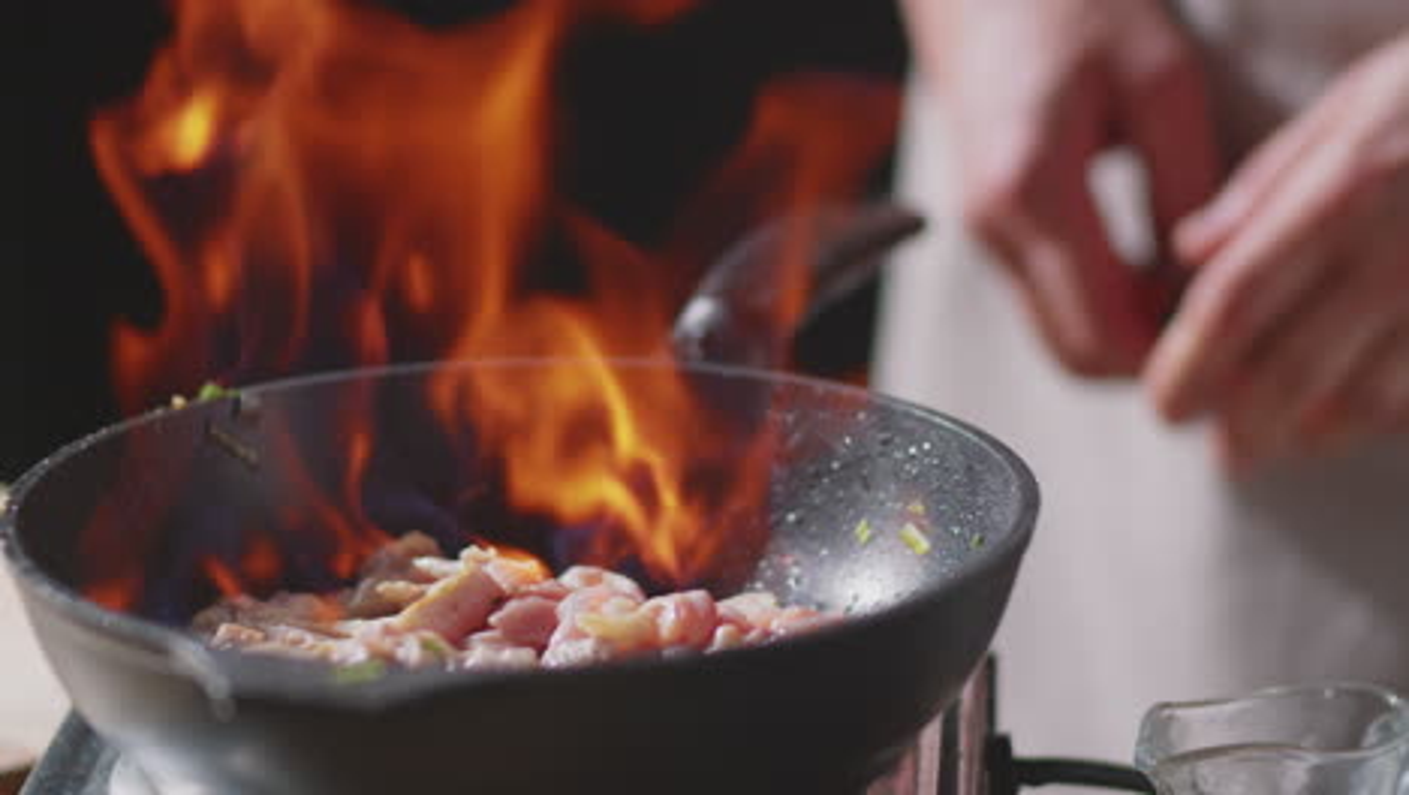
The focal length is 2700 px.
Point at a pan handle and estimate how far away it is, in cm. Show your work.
Location: (763, 281)
Opposite edges: (675, 350), (907, 209)
Size in the image = √((907 - 675)² + (350 - 209)²) = 271 px
Real size ≈ 9.0 cm
Depth = focal length · real size / size in the image = 2700 · 9.0 / 271 = 89.7 cm
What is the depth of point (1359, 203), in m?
0.996
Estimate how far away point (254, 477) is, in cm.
82.6
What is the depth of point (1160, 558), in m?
1.234
